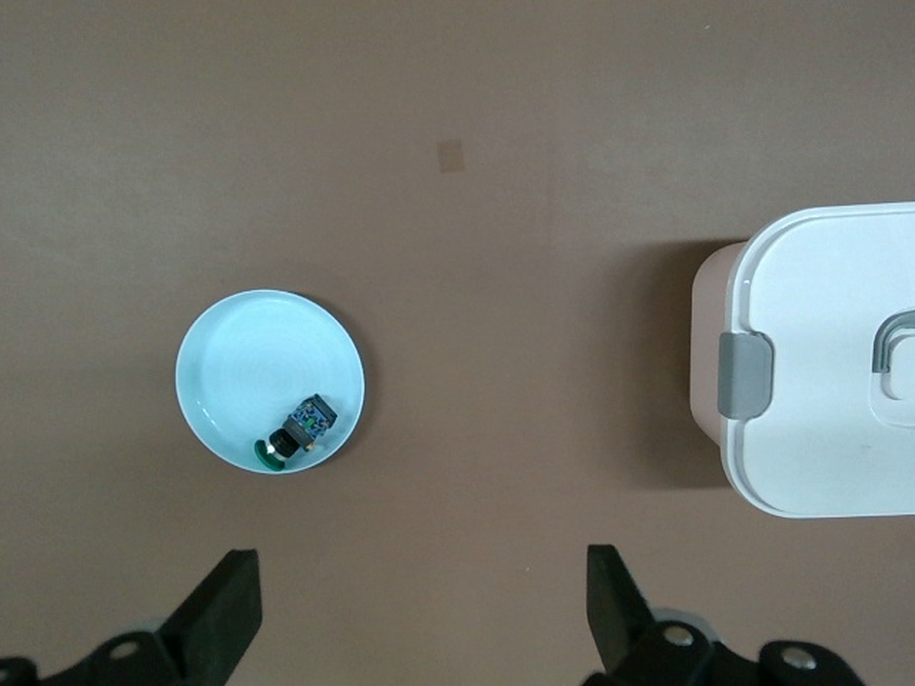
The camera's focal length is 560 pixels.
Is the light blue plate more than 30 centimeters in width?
no
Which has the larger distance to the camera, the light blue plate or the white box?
light blue plate
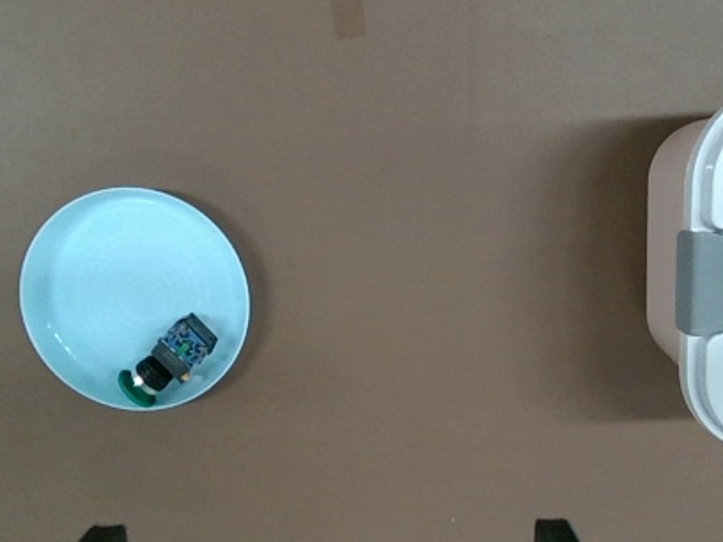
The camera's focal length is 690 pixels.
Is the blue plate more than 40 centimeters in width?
no
